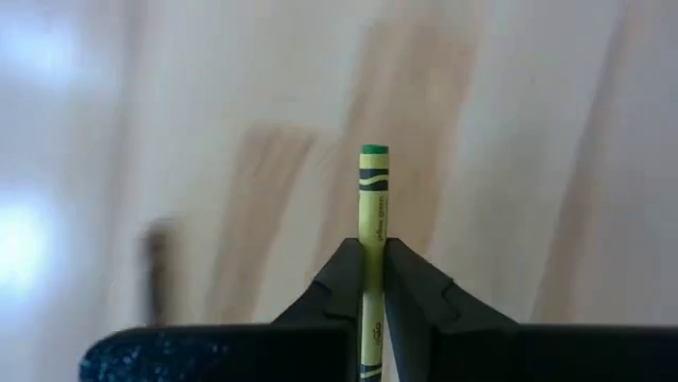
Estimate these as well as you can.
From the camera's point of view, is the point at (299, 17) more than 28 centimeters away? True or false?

False

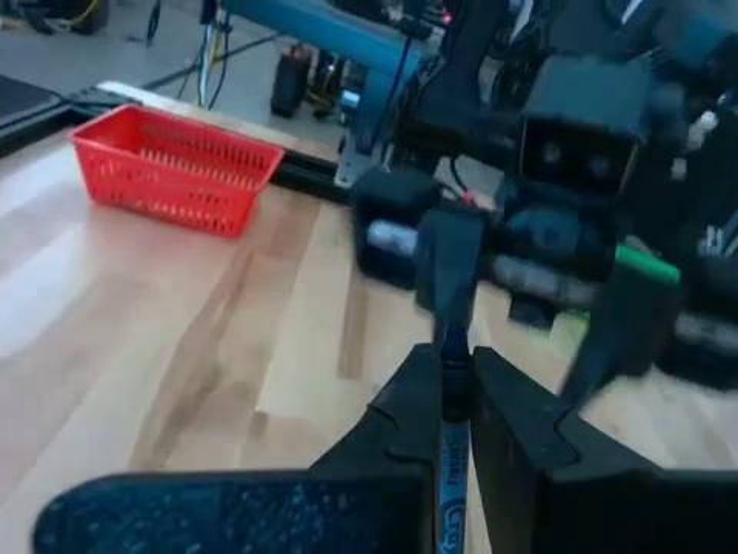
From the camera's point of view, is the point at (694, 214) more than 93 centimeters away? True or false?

False

